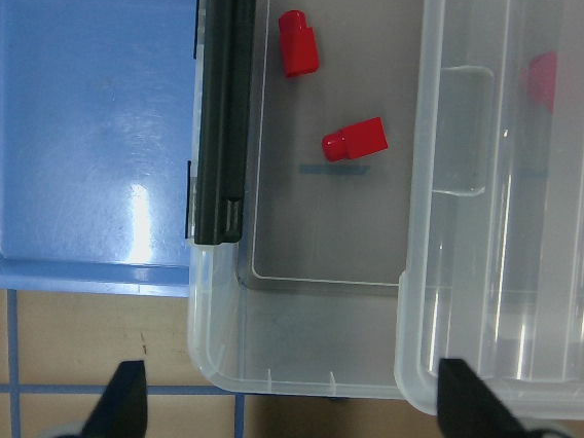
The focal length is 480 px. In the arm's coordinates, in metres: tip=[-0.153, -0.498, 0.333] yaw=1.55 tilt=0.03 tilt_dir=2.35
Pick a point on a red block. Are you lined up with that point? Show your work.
Red block: at (297, 36)
Spot straight below the gripper: (263, 221)
Error right in the picture ≈ 0.032 m
Error up in the picture ≈ 0.178 m
Picture right, in the arm's axes = (cos(yaw), sin(yaw)) = (cos(1.55), sin(1.55)) = (0.021, 1.000)
Picture up, in the arm's axes = (-sin(yaw), cos(yaw)) = (-1.000, 0.021)
Move = error right · picture right + error up · picture up = 0.032 · (0.021, 1.000) + 0.178 · (-1.000, 0.021) = (-0.177, 0.036) m
Goal = tip + move = (-0.153, -0.498) + (-0.177, 0.036) = (-0.330, -0.462) m
Distance to move = √((-0.177)² + 0.036²) = 0.181 m
Lined up (within 0.02 m)? 0.181 ≥ 0.02, so no
